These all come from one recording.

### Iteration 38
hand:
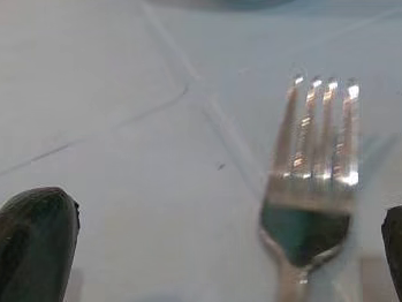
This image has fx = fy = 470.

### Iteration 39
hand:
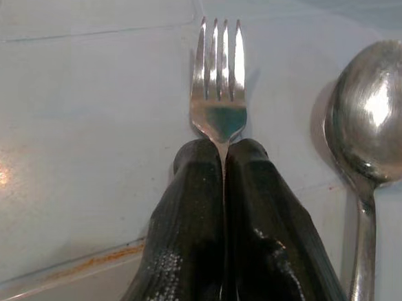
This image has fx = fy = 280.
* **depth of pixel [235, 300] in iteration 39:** 0.07 m.
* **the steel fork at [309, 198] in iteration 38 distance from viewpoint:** 0.12 m.
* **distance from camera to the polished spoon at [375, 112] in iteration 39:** 0.11 m.
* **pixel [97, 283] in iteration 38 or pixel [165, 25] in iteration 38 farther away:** Pixel [165, 25] in iteration 38.
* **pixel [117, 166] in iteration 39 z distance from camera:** 0.10 m.
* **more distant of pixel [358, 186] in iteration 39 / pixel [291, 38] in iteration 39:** Pixel [291, 38] in iteration 39.
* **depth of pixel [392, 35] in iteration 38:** 0.18 m.
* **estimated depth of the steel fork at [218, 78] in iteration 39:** 0.13 m.
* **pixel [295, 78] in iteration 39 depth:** 0.13 m.
